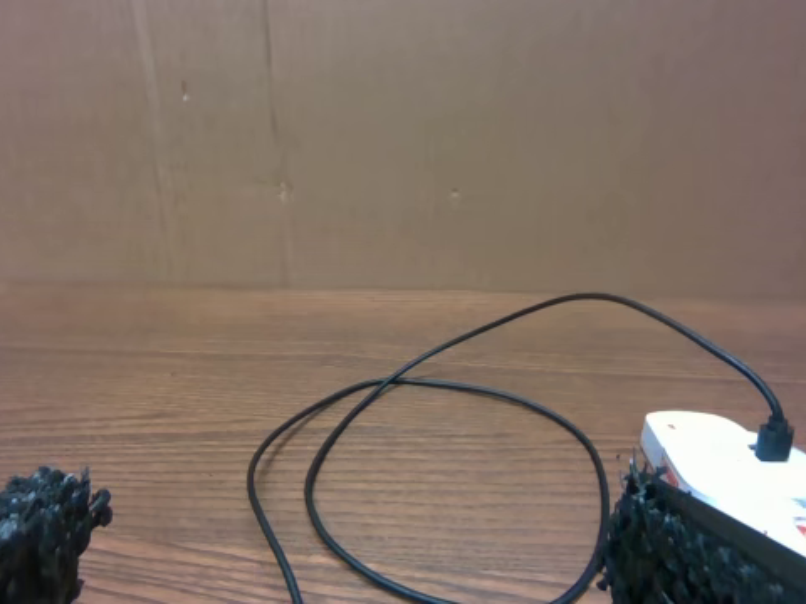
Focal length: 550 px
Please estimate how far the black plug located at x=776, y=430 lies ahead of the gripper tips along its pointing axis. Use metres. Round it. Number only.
0.15

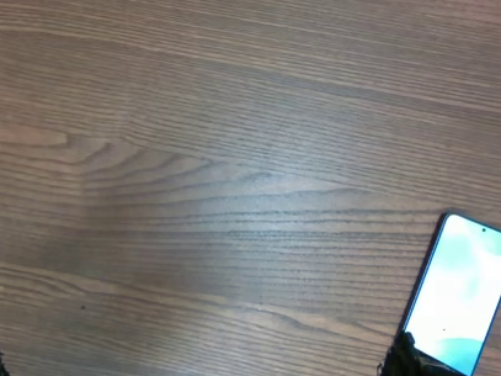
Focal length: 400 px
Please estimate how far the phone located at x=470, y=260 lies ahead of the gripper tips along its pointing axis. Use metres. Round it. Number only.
0.24

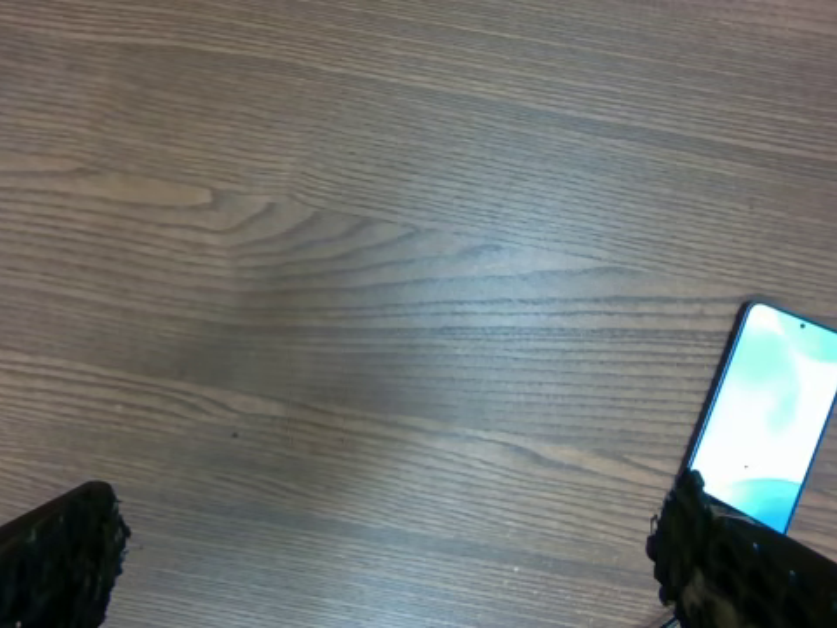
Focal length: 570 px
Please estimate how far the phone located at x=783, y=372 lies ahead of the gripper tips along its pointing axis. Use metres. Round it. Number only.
0.24

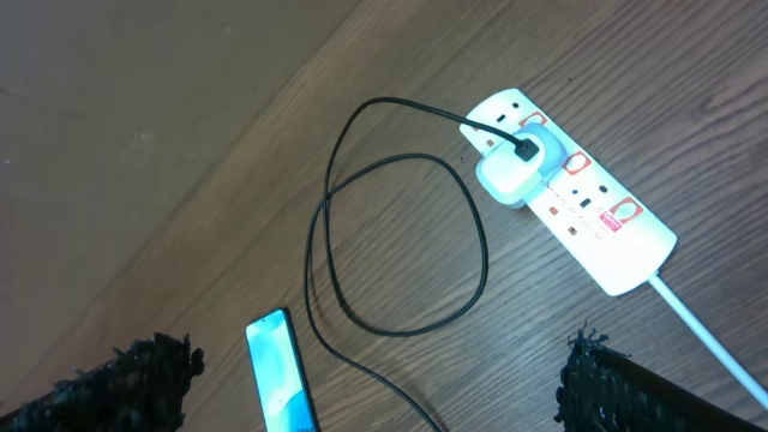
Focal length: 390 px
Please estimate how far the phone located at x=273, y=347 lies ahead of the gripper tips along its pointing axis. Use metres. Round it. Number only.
0.30

